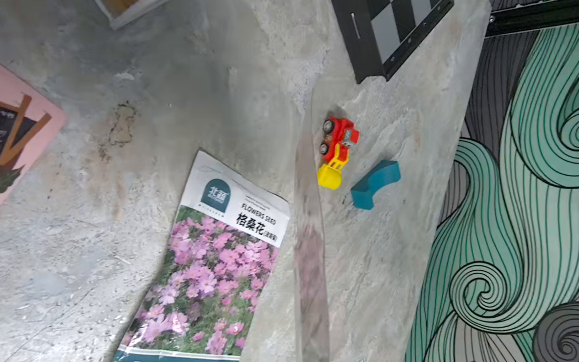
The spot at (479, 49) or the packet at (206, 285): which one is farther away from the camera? the spot at (479, 49)
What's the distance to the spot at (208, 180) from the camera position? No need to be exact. approx. 29 centimetres
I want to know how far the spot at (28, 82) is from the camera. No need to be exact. approx. 22 centimetres
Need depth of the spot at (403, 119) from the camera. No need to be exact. approx. 49 centimetres
